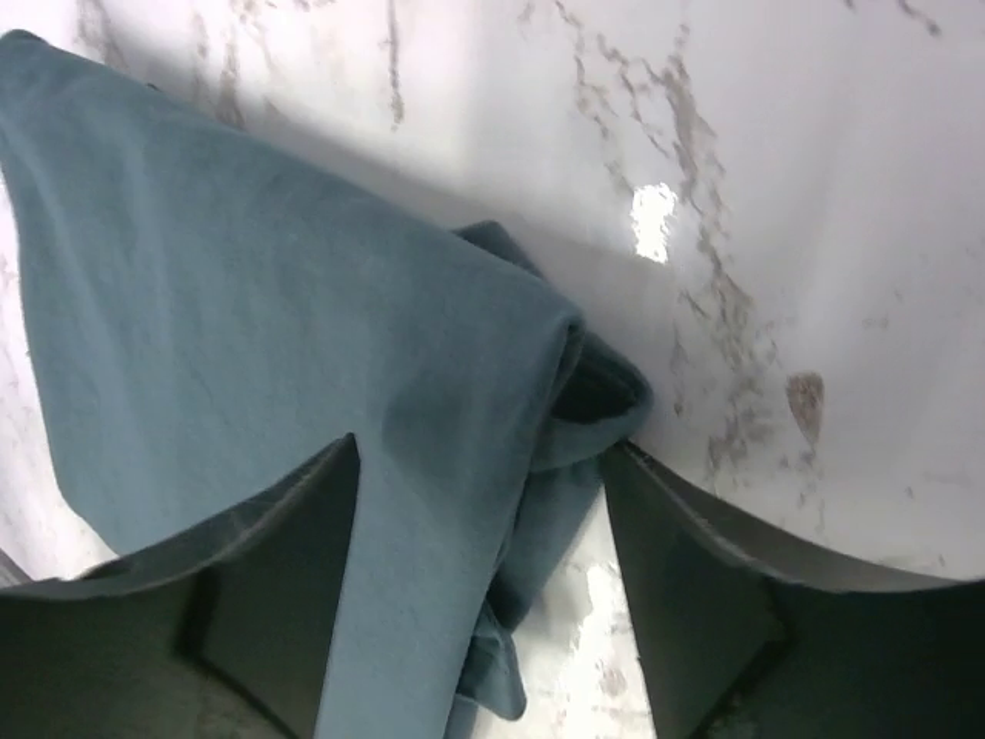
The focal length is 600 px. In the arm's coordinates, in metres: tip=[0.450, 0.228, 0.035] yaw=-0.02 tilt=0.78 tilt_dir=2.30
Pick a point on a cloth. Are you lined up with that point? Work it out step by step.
Cloth: at (234, 311)
Going straight down, the gripper lands at: (481, 454)
Error right in the image ≈ -0.088 m
Error up in the image ≈ 0.026 m
Image right, in the arm's axes = (cos(yaw), sin(yaw)) = (cos(-0.02), sin(-0.02)) = (1.000, -0.020)
Image up, in the arm's axes = (-sin(yaw), cos(yaw)) = (0.020, 1.000)
Move = error right * image right + error up * image up = -0.088 * (1.000, -0.020) + 0.026 * (0.020, 1.000) = (-0.087, 0.028) m
Target = tip + move = (0.450, 0.228) + (-0.087, 0.028) = (0.363, 0.256) m
Distance to move = sqrt((-0.087)^2 + 0.028^2) = 0.091 m
Lined up (within 0.02 m)? 0.091 >= 0.02, so no
